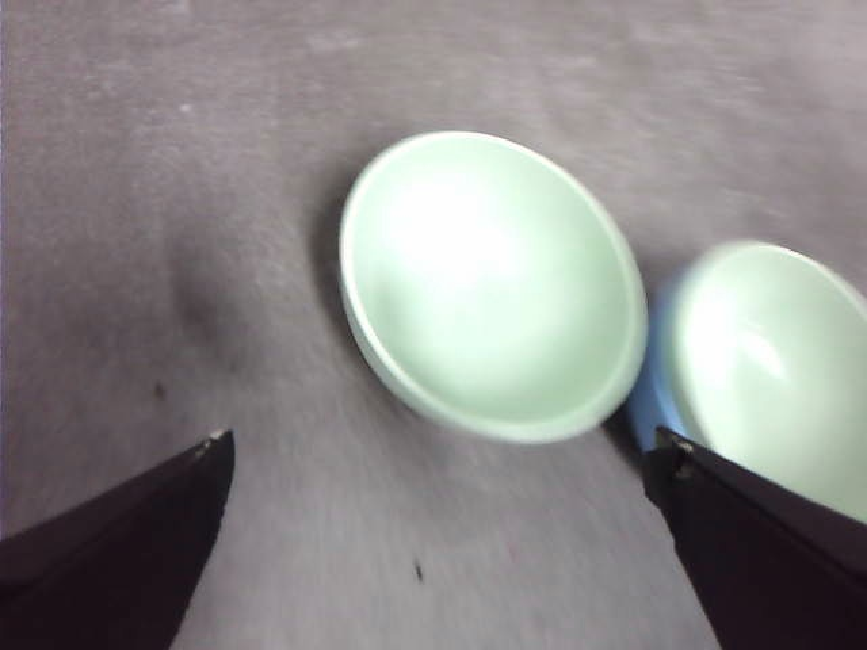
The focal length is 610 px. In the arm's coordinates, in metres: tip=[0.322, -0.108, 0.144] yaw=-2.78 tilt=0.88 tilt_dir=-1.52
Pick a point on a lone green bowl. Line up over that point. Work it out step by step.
Lone green bowl: pixel (495, 285)
Spot straight below the gripper: (328, 534)
Offset right in the picture ≈ 0.072 m
Offset up in the picture ≈ 0.122 m
Picture right, in the arm's axes = (cos(yaw), sin(yaw)) = (cos(-2.78), sin(-2.78)) = (-0.935, -0.354)
Picture up, in the arm's axes = (-sin(yaw), cos(yaw)) = (0.354, -0.935)
Move = offset right * picture right + offset up * picture up = 0.072 * (-0.935, -0.354) + 0.122 * (0.354, -0.935) = (-0.024, -0.140) m
Target = tip + move = (0.322, -0.108) + (-0.024, -0.140) = (0.298, -0.248) m
Length of the move = sqrt((-0.024)^2 + (-0.140)^2) = 0.142 m
Lined up before the move (within 0.02 m)? 0.142 >= 0.02, so no
